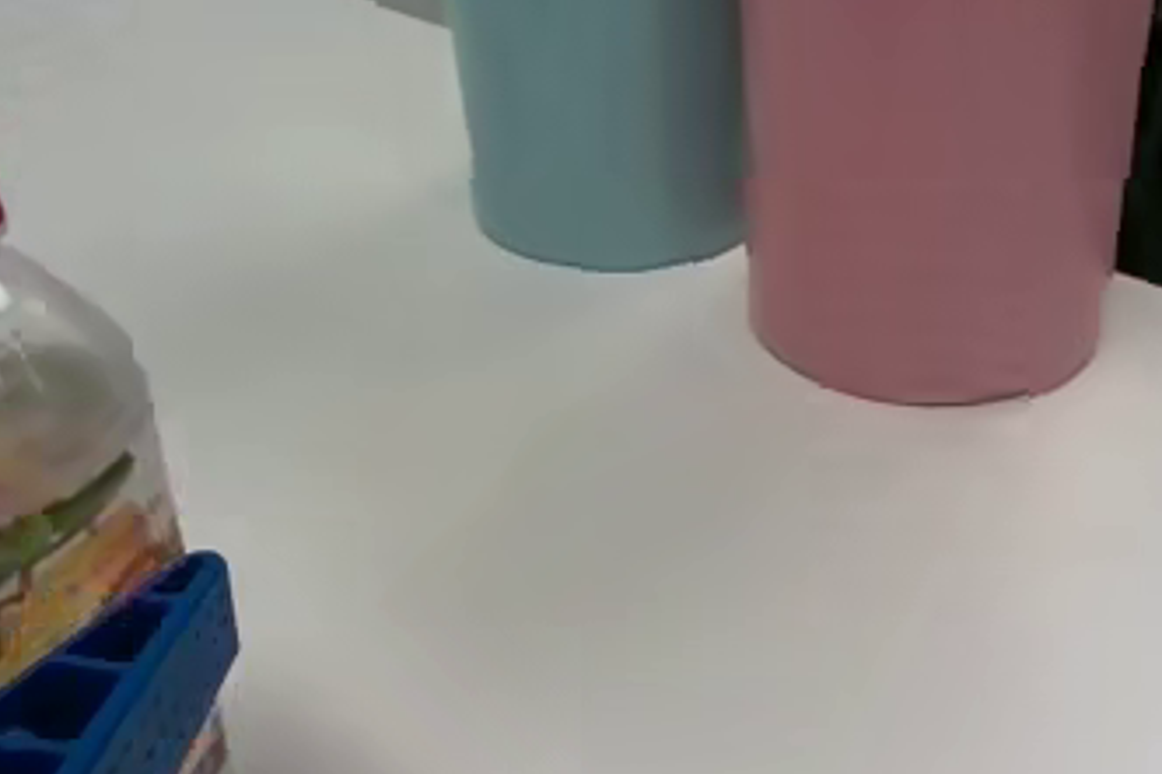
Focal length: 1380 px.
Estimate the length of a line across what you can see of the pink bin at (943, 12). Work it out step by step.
Real size: about 14.1 cm
Edge pixels: (747, 73), (1139, 73)
Size in pixels = 1139 - 747 = 392 px
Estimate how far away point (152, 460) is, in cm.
28.1
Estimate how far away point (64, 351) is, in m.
0.256
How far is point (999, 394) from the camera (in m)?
0.519
